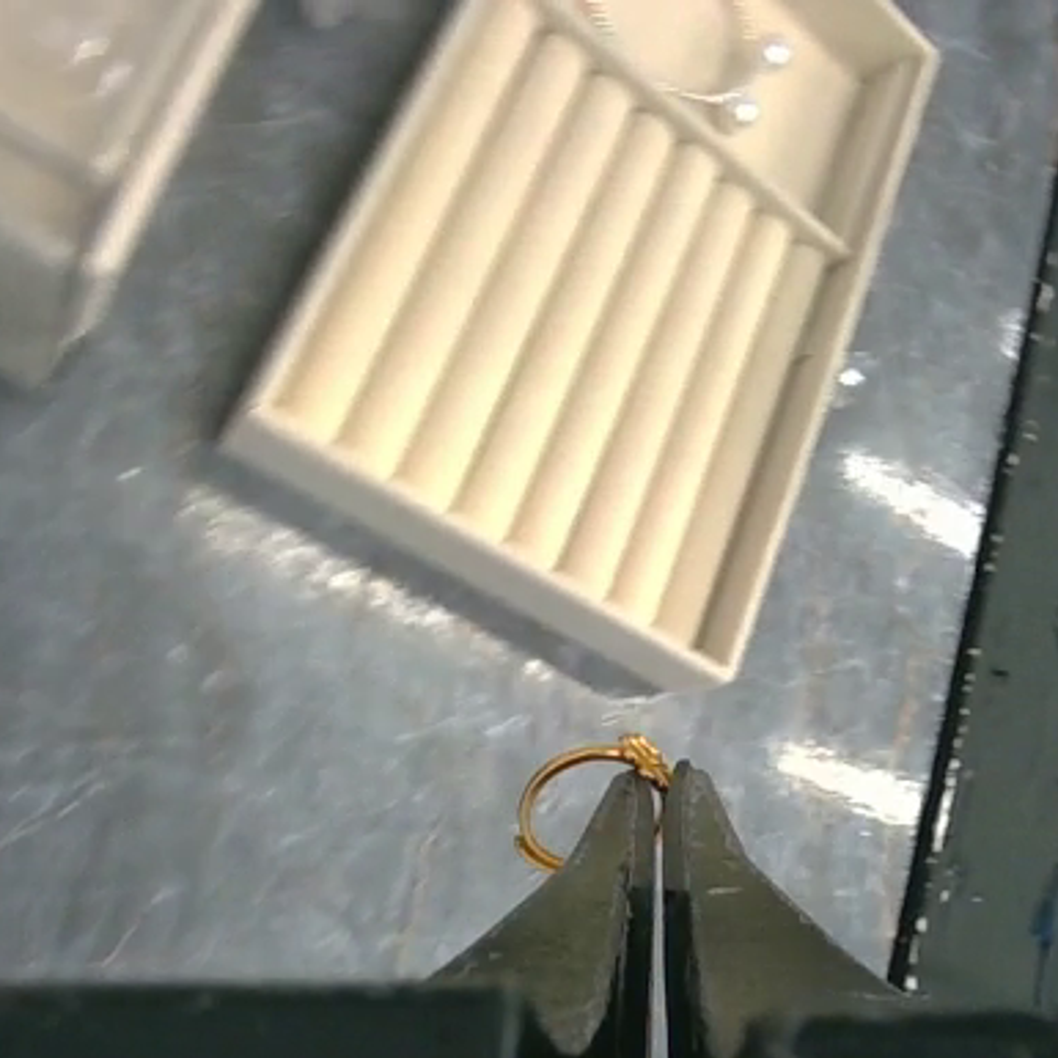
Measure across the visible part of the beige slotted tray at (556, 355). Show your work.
Actual span ≈ 13.3 cm
Opposite edges: (391, 138), (833, 377)
Span in pixels = √((833 − 391)² + (377 − 138)²) = 502 px
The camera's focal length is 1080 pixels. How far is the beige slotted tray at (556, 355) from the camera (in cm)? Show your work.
Distance from the camera = focal length × actual span ÷ span in pixels = 1080 × 13.3 ÷ 502 = 28.6 cm
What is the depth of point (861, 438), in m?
0.356
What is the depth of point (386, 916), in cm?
25.5
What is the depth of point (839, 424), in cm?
35.1
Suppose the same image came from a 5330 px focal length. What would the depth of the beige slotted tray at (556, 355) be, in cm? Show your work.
Distance from the camera = focal length × actual span ÷ span in pixels = 5330 × 13.3 ÷ 502 = 141.2 cm
